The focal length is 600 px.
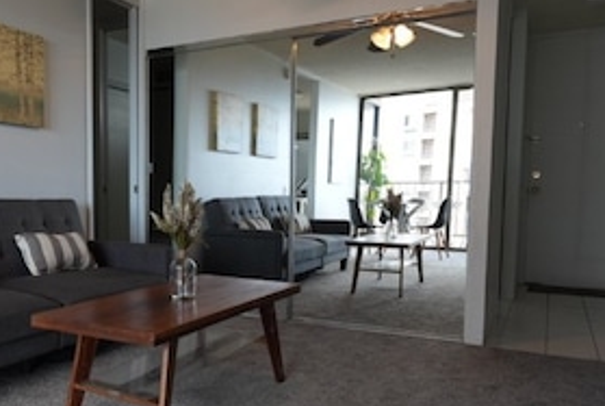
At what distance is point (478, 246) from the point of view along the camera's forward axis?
378 centimetres

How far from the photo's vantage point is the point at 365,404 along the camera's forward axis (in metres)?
2.62

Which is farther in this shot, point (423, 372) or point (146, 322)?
point (423, 372)

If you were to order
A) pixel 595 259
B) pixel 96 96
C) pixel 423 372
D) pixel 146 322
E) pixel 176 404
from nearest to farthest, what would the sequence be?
pixel 146 322 < pixel 176 404 < pixel 423 372 < pixel 96 96 < pixel 595 259

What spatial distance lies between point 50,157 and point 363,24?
221cm

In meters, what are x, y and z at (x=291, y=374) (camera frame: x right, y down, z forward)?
(-0.07, 0.86, 2.99)

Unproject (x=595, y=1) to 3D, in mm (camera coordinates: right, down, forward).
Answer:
(2086, -1464, 4966)

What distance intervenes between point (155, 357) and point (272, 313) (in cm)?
77

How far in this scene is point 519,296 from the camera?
564 cm

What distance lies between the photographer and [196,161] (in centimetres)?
486

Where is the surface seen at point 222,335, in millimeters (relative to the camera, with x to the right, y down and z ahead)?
(-523, 841, 3715)

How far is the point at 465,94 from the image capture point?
413 cm

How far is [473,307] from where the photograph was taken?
3.78 m

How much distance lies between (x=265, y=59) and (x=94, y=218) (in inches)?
68.8

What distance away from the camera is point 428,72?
4500mm

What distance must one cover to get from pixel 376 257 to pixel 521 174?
58.0 inches

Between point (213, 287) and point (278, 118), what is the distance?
2.27m

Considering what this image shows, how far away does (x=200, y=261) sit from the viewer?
467 cm

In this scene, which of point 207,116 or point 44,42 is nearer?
point 44,42

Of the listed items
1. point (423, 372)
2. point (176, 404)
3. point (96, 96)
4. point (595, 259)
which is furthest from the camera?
point (595, 259)

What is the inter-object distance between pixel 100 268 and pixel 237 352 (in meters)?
0.98

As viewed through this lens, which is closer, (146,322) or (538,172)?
(146,322)

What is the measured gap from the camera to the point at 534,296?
18.7ft
